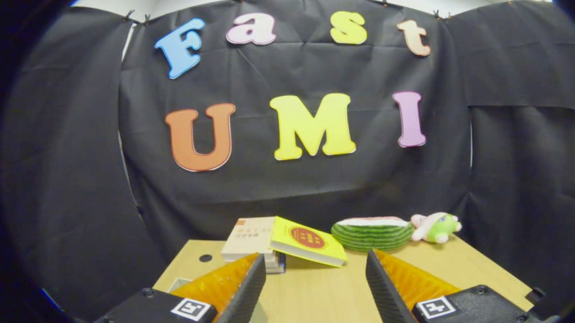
range to pixel (357, 175)	0.88 meters
watermelon-slice toy pixel	(373, 233)
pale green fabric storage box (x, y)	No pale green fabric storage box in this image
closer to viewer the yellow book seen at (308, 240) vs pixel (369, 211)	The yellow book seen at (308, 240)
